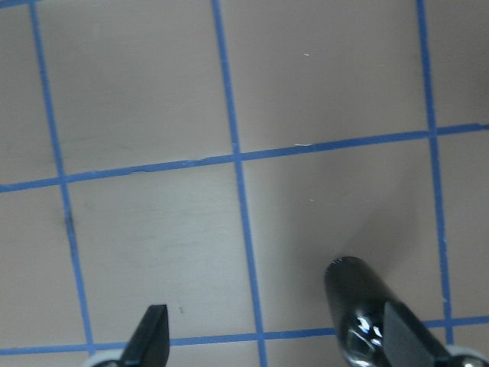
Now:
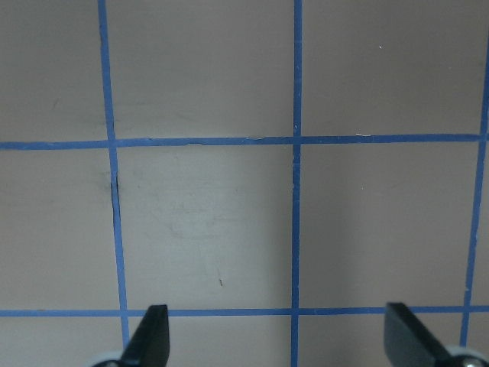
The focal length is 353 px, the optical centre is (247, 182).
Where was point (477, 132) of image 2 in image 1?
[425, 128]
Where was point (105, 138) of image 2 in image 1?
[56, 175]
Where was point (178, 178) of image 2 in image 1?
[127, 207]
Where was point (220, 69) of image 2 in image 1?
[154, 98]
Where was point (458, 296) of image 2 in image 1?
[437, 309]
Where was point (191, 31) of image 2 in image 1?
[123, 65]
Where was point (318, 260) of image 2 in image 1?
[276, 279]
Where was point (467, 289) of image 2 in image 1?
[445, 300]
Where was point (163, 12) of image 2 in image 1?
[96, 51]
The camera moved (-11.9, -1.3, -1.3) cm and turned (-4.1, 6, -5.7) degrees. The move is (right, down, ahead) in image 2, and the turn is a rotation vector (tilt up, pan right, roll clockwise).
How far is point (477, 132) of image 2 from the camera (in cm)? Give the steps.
Same point in image 1: (425, 128)
Lens distortion: small
Corrected for the turn = (425, 128) rotated by (4.1, -6, 5.7) degrees = (388, 121)
Disparity in x = 388 - 477 = -89 px
Pixels from centre = 388 - 247 = 141 px
Depth = (focal length * move right - pixels from centre * move ahead) / disparity = (353 * (-11.9) - 141 * (-1.3)) / (-89) = (-4200.7 - (-183.3)) / (-89) = -4017.4 / (-89) = 45.1 cm
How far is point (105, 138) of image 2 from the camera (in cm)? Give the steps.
Same point in image 1: (56, 175)
Lens distortion: small
Corrected for the turn = (56, 175) rotated by (4.1, -6, 5.7) degrees = (7, 126)
Disparity in x = 7 - 105 = -98 px
Pixels from centre = 7 - 247 = -240 px
Depth = (focal length * move right - pixels from centre * move ahead) / disparity = (353 * (-11.9) - (-240) * (-1.3)) / (-98) = (-4200.7 - 312) / (-98) = -4512.7 / (-98) = 46.0 cm
